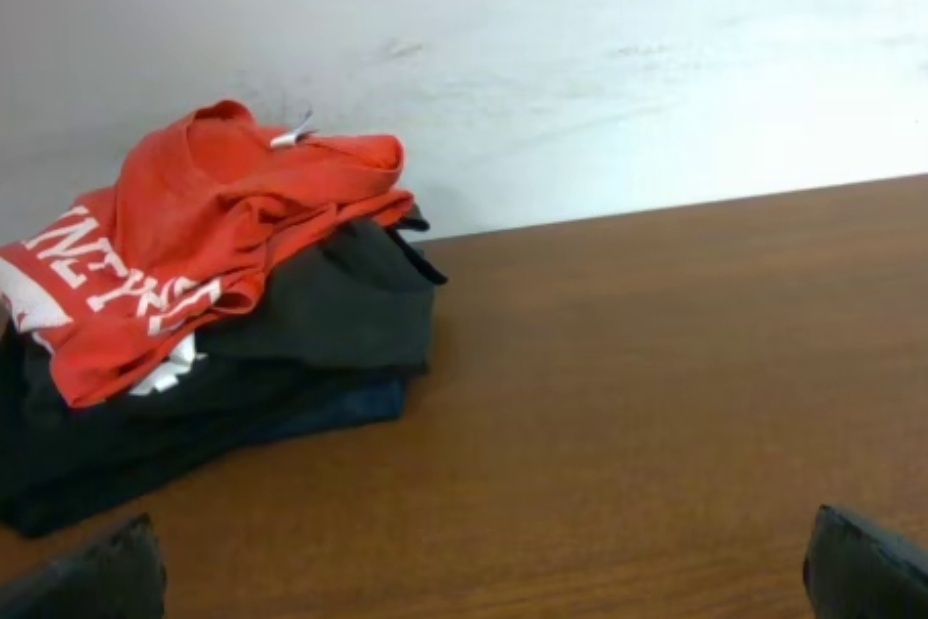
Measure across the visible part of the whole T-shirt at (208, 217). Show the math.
Physical size ≈ 20.7 cm
Edge pixels: (25, 331), (339, 137)
Size in pixels = √((339 − 25)² + (331 − 137)²) = 369 px
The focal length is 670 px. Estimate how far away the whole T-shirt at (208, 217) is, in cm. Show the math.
Distance from the camera = focal length × physical size ÷ size in pixels = 670 × 20.7 ÷ 369 = 37.6 cm
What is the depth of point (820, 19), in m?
0.549
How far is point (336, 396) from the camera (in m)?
0.385
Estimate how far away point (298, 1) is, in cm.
52.4
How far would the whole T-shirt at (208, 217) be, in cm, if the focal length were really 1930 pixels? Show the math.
Distance from the camera = focal length × physical size ÷ size in pixels = 1930 × 20.7 ÷ 369 = 108.3 cm
